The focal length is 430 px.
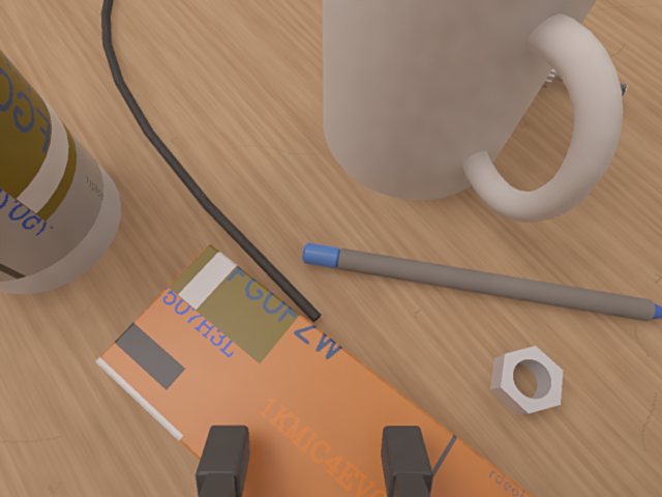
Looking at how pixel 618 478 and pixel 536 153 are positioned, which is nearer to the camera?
pixel 618 478

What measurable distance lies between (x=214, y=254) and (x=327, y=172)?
6.6cm

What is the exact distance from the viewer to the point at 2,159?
0.112m

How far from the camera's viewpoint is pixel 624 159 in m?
0.186

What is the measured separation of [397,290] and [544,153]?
0.093 m

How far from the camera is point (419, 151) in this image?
14.7 cm

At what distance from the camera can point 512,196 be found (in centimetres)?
14.0

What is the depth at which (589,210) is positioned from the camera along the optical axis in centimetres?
17.6

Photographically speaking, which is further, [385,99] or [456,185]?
[456,185]

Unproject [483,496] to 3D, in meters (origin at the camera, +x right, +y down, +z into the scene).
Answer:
(0.041, 0.066, 0.113)

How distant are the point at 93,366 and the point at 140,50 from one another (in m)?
0.149

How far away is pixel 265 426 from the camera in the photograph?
0.391 ft

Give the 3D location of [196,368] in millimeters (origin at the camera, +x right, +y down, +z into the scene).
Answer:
(-40, 35, 125)

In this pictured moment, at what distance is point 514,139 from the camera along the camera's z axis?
19.0 cm

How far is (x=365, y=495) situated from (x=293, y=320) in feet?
0.168

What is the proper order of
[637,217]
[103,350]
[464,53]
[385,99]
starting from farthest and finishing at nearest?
1. [637,217]
2. [103,350]
3. [385,99]
4. [464,53]

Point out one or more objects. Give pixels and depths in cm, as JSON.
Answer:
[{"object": "pen", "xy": [482, 282], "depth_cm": 15.5}, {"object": "mug", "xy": [463, 96], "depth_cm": 12.2}, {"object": "box", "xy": [277, 391], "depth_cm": 12.3}, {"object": "nut", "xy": [542, 374], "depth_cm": 14.6}]

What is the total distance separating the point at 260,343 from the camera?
128mm
